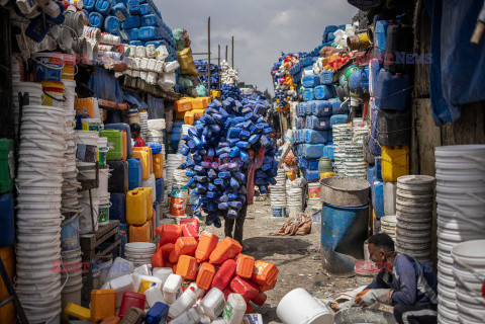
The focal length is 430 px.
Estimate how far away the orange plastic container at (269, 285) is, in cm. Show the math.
Edges: (260, 290), (276, 281)
True size ≈ 21.0 cm
Apparent size = sqrt((276 - 260)^2 + (290 - 281)^2) = 18 px
Depth = focal length * true size / apparent size = 430 * 21.0 / 18 = 501.7 cm
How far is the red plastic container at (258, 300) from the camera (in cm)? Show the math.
Edges: (254, 303), (266, 294)
True size ≈ 17.3 cm
Apparent size = sqrt((266 - 254)^2 + (303 - 294)^2) = 15 px
Depth = focal length * true size / apparent size = 430 * 17.3 / 15 = 495.9 cm
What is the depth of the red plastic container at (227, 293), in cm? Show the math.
Edges: (228, 285), (226, 299)
True size ≈ 15.7 cm
Apparent size = sqrt((228 - 226)^2 + (299 - 285)^2) = 14 px
Depth = focal length * true size / apparent size = 430 * 15.7 / 14 = 482.2 cm
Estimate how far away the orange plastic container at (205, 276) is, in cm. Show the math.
Edges: (209, 263), (200, 288)
True size ≈ 28.6 cm
Apparent size = sqrt((209 - 200)^2 + (288 - 263)^2) = 27 px
Depth = focal length * true size / apparent size = 430 * 28.6 / 27 = 455.5 cm
